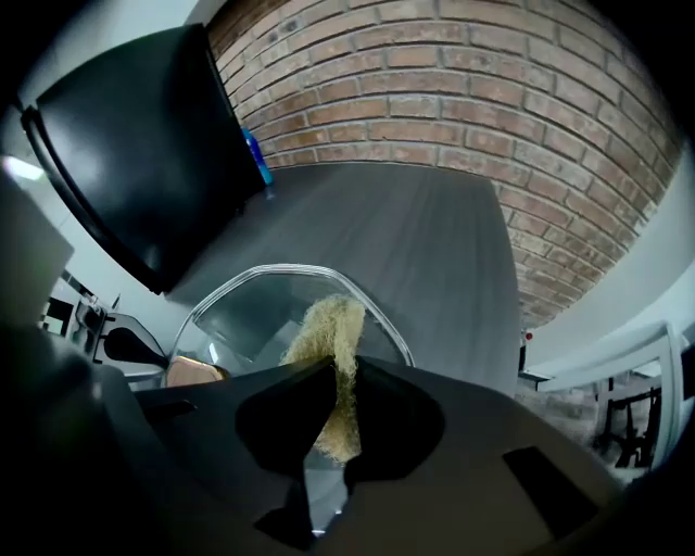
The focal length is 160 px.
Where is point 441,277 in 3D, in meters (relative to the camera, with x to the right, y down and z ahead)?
(0.107, 0.004, 0.167)

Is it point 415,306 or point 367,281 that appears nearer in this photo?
point 415,306

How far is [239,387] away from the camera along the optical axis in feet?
0.165

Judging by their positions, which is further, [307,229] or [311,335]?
[307,229]

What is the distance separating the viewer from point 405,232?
0.219 metres

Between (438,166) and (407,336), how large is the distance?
43.1cm

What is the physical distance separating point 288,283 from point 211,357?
0.135m

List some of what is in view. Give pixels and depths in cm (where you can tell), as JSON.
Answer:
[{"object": "blue bottle", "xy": [257, 158]}, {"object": "knob", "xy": [193, 373]}, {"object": "lid", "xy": [251, 310], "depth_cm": 18.5}]

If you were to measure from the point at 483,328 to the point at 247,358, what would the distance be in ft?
0.791

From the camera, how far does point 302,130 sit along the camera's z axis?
0.417 m

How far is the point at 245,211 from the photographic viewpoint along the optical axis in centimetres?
37.8

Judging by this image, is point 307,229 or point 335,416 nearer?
point 335,416

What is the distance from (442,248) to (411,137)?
0.333m

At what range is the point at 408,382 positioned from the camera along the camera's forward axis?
0.062 m

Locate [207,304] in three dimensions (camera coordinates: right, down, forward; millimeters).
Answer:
(-206, 46, 201)

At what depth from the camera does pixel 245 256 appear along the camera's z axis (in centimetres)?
25.6

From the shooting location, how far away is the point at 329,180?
1.247ft

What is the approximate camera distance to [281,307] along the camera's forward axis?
179mm
